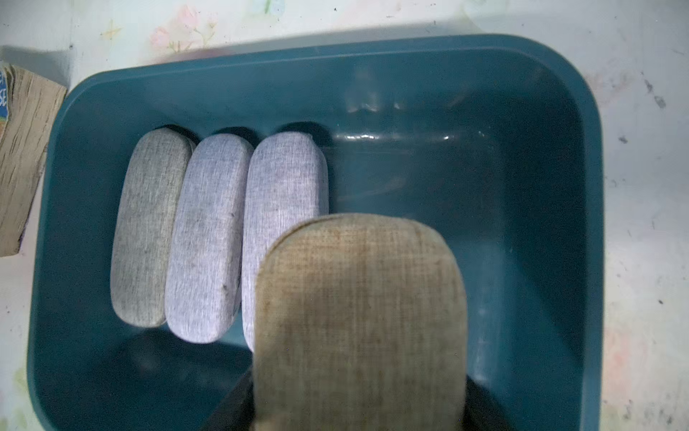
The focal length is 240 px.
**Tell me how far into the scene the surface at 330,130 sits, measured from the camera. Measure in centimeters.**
20.4 centimeters, roughly.

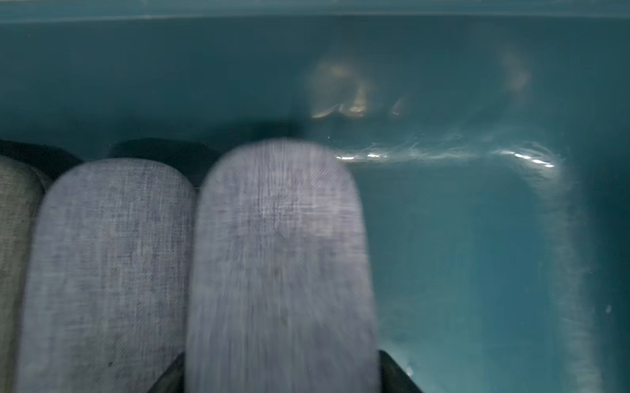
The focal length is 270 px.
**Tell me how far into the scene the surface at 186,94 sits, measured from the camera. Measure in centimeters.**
8.0 centimeters, roughly.

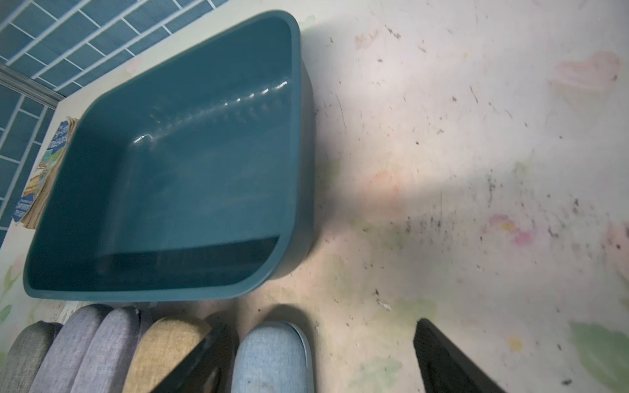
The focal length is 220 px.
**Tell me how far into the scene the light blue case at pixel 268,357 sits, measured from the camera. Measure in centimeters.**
16.5 centimeters, roughly.

